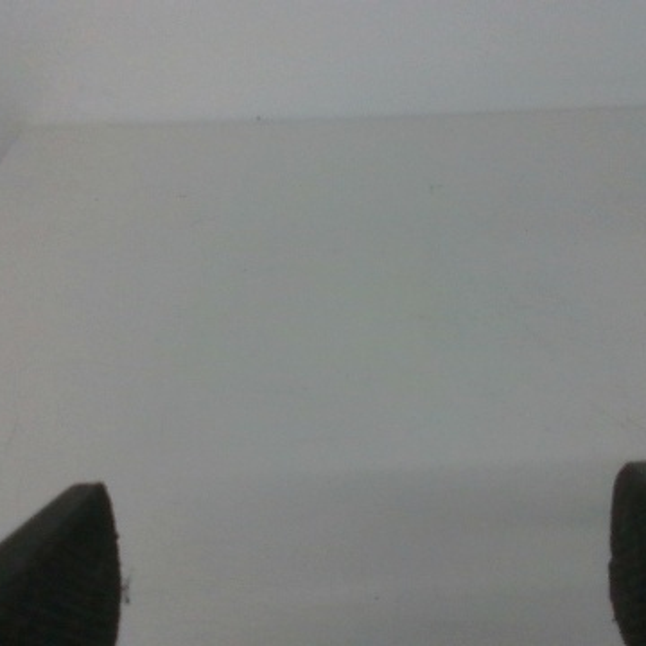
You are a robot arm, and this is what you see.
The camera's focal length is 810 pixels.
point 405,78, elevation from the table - 3.3 centimetres
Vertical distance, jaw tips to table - 12.9 centimetres
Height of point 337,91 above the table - 2.5 centimetres
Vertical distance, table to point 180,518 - 0.0 centimetres
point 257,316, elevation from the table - 0.0 centimetres
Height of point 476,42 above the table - 5.7 centimetres
